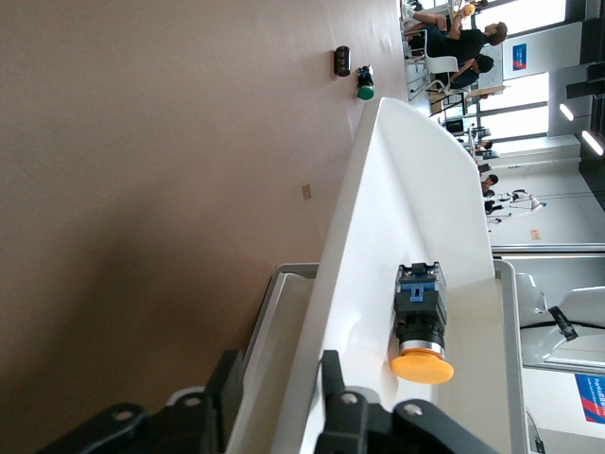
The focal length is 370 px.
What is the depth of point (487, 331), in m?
0.350
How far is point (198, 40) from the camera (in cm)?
38.5
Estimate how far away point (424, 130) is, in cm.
30.6
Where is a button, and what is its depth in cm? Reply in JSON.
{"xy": [421, 326], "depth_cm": 26.8}
